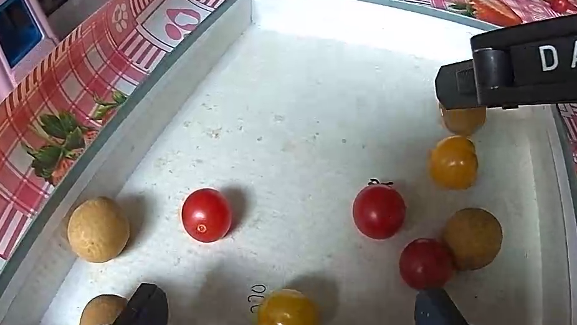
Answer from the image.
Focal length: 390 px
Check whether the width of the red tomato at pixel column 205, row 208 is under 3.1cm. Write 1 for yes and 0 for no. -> 1
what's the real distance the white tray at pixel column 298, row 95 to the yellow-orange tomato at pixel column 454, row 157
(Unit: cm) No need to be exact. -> ~10cm
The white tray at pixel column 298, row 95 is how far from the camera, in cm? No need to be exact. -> ~22cm
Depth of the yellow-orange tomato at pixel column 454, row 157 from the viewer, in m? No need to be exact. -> ~0.16m
